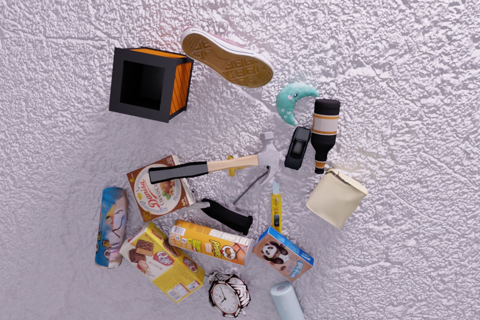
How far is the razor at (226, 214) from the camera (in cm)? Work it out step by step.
Edges: (201, 200), (253, 221)
Actual size across the line of sight ≈ 15.0 cm
Size in the image = √((253 − 201)² + (221 − 200)²) = 56 px
Focal length ≈ 420 px
Distance = focal length × actual size / size in the image = 420 × 15.0 / 56 = 112.5 cm
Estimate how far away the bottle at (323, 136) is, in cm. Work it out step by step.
Edges: (328, 99), (319, 173)
Actual size across the line of sight ≈ 18.2 cm
Size in the image = √((328 − 319)² + (173 − 99)²) = 75 px
Distance = focal length × actual size / size in the image = 420 × 18.2 / 75 = 101.9 cm
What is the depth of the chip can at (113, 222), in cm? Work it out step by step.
Edges: (117, 187), (107, 268)
Actual size across the line of sight ≈ 23.0 cm
Size in the image = √((117 − 107)² + (268 − 187)²) = 82 px
Distance = focal length × actual size / size in the image = 420 × 23.0 / 82 = 117.8 cm
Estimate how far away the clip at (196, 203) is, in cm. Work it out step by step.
Edges: (194, 191), (179, 212)
Actual size across the line of sight ≈ 7.1 cm
Size in the image = √((194 − 179)² + (212 − 191)²) = 26 px
Distance = focal length × actual size / size in the image = 420 × 7.1 / 26 = 114.7 cm
